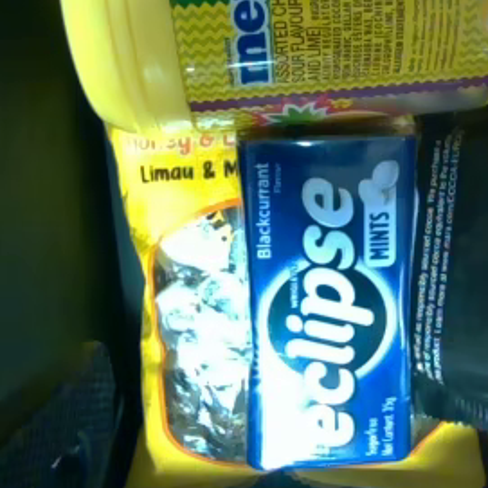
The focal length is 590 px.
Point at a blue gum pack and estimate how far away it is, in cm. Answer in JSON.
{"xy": [332, 184], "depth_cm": 12.4}
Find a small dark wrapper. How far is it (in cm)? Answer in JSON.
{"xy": [476, 143], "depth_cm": 13.1}
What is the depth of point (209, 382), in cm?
15.3
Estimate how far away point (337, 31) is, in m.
0.10
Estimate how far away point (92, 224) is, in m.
0.16
